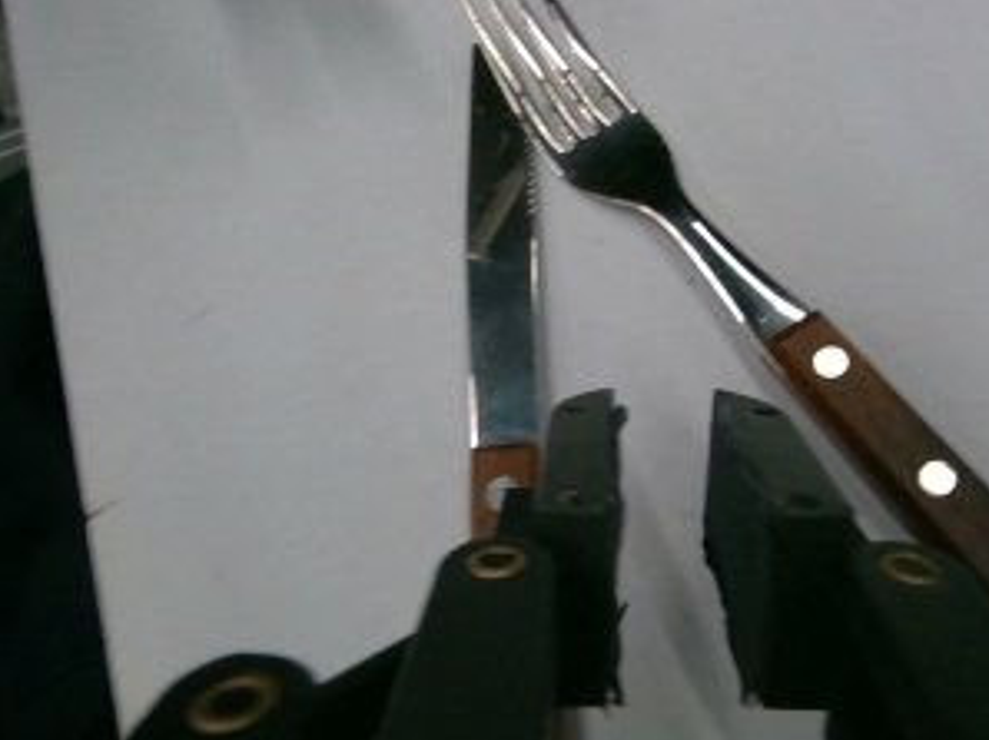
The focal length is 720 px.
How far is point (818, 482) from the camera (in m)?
0.075
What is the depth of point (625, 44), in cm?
17.4
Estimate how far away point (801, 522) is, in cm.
6.9
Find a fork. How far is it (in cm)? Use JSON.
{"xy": [599, 137], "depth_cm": 16.3}
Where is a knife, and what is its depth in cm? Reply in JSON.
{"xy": [499, 240], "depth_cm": 15.3}
